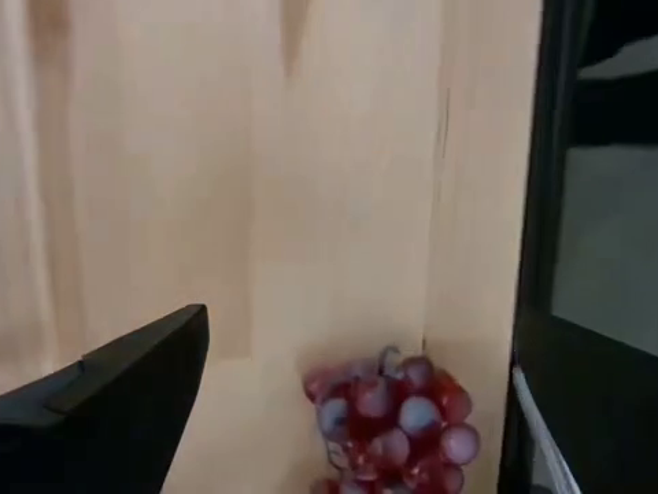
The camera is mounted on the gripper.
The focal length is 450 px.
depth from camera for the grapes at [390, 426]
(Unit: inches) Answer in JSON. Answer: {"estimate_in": 8}
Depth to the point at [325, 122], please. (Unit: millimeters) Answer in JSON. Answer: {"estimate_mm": 213}
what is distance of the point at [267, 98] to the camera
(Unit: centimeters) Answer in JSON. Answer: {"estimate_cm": 21}
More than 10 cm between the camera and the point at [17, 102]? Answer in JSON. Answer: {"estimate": true}
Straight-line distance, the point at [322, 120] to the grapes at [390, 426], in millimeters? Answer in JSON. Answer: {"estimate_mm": 144}
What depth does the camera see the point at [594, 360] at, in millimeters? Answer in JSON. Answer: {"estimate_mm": 79}
